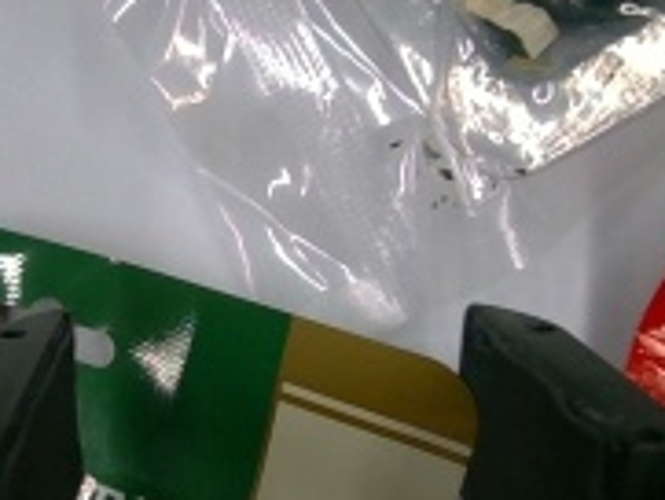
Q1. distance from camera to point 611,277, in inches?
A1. 4.9 inches.

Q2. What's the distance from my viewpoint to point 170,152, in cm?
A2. 13.1 centimetres.

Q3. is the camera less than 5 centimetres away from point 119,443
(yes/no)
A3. No.

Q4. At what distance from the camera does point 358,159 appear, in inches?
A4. 5.0 inches.

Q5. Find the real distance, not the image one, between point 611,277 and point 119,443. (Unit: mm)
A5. 76 millimetres.

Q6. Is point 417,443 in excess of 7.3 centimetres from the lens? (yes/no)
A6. Yes.

